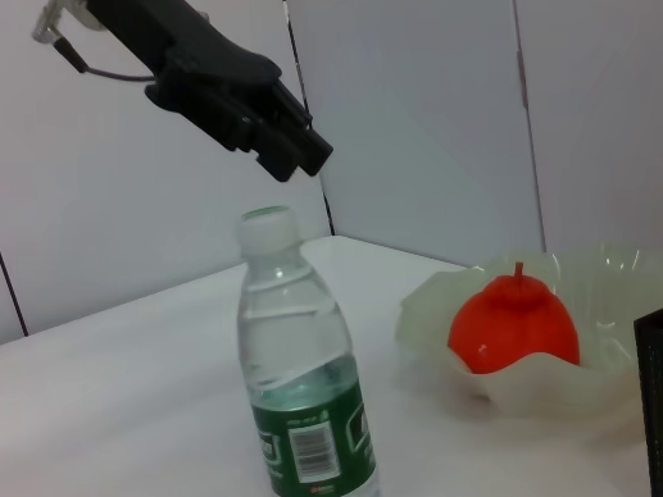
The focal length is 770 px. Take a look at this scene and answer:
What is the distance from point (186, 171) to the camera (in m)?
0.96

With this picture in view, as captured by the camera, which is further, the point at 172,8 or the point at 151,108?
the point at 151,108

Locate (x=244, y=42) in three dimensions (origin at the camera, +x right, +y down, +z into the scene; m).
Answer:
(-0.107, -0.252, 0.959)

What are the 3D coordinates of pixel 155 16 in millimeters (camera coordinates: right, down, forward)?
(-100, -132, 447)

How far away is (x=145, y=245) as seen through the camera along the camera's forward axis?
95.1cm

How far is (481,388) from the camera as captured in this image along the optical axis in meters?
0.48

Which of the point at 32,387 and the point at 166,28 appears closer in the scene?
the point at 166,28

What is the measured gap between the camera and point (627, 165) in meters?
0.59

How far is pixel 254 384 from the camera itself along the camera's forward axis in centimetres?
39.0

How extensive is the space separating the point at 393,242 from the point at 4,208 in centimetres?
44.2

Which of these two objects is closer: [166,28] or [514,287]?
[166,28]

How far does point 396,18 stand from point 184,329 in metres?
0.38

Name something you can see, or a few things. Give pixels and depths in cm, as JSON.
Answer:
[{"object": "bottle", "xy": [305, 400], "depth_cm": 38.3}]

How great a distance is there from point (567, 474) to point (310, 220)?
65.0 cm

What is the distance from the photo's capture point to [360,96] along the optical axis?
88.7cm

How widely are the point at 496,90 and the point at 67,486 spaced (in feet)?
1.54

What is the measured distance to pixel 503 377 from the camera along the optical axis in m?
0.46

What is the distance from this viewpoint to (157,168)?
94.0 cm
